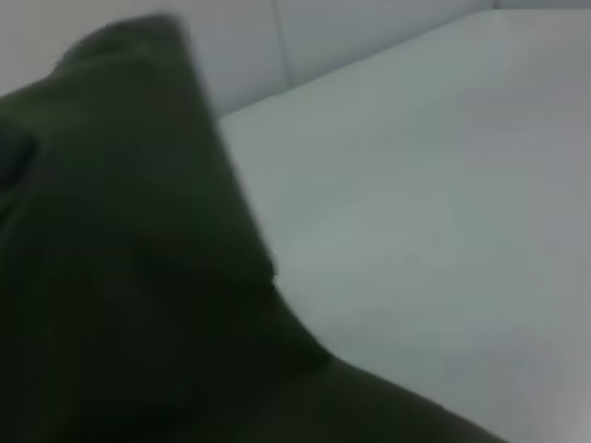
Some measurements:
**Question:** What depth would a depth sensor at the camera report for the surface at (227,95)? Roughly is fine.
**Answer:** 985 millimeters.

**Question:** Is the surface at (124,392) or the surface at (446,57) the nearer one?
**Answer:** The surface at (124,392).

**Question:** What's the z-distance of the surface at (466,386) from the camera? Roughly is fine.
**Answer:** 394 millimeters.

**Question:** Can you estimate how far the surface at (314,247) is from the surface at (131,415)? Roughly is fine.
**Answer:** 285 millimeters.

